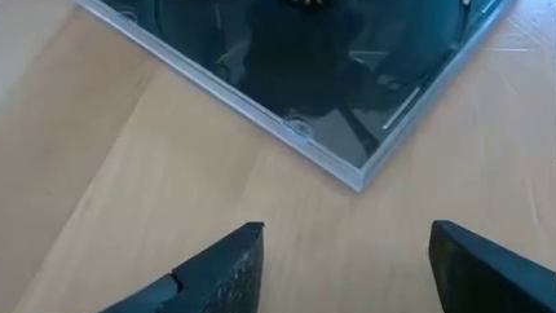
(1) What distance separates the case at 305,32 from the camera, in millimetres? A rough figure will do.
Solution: 159mm
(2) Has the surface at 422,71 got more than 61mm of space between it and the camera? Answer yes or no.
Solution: yes
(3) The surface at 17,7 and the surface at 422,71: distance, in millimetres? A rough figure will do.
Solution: 165mm
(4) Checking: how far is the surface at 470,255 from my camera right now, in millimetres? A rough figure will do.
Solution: 80mm
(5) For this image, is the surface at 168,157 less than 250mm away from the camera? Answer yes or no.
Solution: yes
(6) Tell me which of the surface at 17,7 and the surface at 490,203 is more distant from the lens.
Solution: the surface at 17,7
